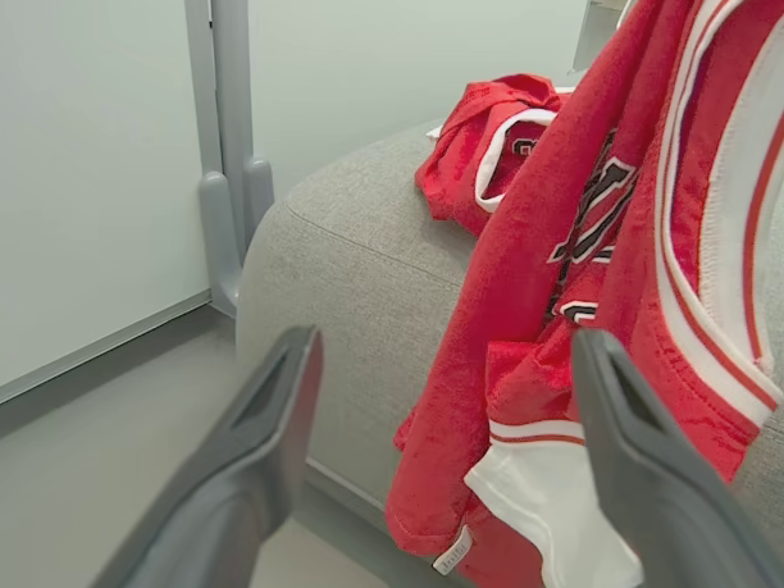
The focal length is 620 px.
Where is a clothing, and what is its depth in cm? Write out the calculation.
Pixel: (601, 220)
Endpoints: (505, 194), (756, 297)
Apparent size = √((756 - 505)² + (297 - 194)²) = 271 px
Actual size ≈ 11.1 cm
Depth = focal length · actual size / apparent size = 620 · 11.1 / 271 = 25.4 cm
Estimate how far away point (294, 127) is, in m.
0.828
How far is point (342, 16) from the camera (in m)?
0.818
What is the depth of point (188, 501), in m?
0.072
